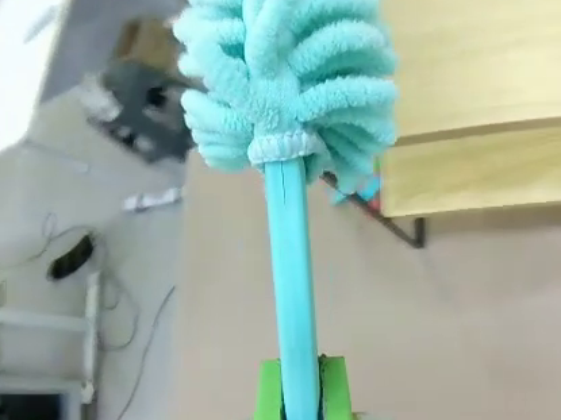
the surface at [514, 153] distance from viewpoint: 418 millimetres.
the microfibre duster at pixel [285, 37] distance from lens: 106 millimetres.
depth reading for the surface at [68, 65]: 2753 millimetres.
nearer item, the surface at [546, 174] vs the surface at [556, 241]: The surface at [546, 174].
